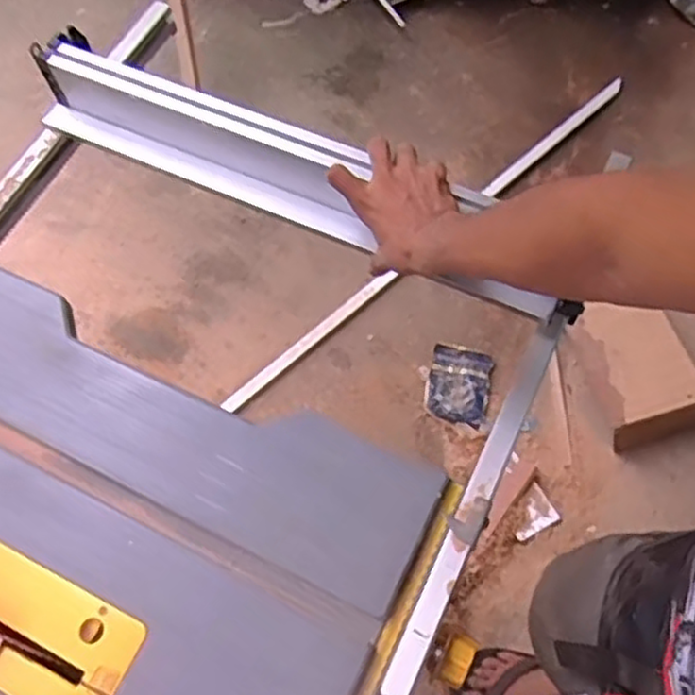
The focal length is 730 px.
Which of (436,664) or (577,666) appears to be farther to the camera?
(577,666)

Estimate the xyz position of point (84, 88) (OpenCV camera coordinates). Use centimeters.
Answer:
(-28.3, -27.9, 78.4)

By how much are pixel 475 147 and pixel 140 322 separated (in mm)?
956

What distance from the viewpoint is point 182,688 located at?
58.3 cm

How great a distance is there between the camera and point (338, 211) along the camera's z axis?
742 mm

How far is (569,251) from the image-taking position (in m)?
0.41

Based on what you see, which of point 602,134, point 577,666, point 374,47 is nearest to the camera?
point 577,666

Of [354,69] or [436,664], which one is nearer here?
[436,664]

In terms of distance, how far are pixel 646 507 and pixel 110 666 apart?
42.75 inches

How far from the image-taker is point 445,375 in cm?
158.8

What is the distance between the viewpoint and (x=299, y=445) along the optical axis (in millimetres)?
655

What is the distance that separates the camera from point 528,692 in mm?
1229

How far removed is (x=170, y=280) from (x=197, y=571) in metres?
1.18

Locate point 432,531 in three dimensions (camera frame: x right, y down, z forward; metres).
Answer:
(0.074, 0.160, 0.635)

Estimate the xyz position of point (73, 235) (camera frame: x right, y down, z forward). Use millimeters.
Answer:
(-662, -270, 1757)

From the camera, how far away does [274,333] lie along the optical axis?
1.68 m

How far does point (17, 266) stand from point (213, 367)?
538mm

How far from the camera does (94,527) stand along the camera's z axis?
0.64 meters

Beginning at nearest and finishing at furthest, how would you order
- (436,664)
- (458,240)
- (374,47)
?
1. (458,240)
2. (436,664)
3. (374,47)

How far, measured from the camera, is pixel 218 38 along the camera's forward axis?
2.08 meters

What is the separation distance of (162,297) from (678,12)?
1.50m

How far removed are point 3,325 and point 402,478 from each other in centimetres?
42.2
